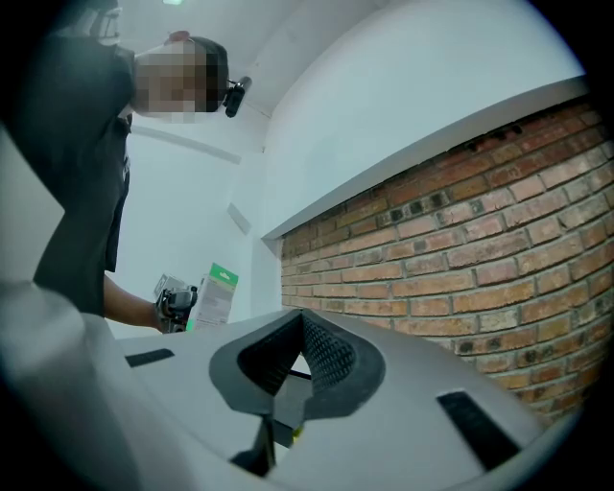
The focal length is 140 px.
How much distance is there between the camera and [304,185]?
2.056 feet

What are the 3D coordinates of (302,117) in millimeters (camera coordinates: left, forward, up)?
(24, 801, 839)

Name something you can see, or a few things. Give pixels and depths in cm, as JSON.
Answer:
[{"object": "package", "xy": [217, 292], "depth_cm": 23.2}]

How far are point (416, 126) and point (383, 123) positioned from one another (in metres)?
0.118

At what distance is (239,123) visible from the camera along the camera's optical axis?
1.181 metres

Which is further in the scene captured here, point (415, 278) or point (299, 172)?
point (299, 172)

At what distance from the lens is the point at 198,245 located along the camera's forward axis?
0.809 meters

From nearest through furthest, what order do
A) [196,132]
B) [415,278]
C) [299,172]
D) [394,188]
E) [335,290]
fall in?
[415,278] < [394,188] < [335,290] < [299,172] < [196,132]

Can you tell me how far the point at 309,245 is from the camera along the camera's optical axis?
2.529ft

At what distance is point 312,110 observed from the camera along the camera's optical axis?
0.718 m

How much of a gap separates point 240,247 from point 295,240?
0.412 metres

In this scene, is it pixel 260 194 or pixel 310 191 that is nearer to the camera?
pixel 310 191

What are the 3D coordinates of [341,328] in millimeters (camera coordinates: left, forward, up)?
(-20, 76, -51)

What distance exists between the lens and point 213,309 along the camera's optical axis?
21.5 cm

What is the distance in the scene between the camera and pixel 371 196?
0.523 metres

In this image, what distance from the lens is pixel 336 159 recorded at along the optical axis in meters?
0.495

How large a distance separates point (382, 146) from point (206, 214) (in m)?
1.064

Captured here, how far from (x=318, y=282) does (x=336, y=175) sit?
469 mm
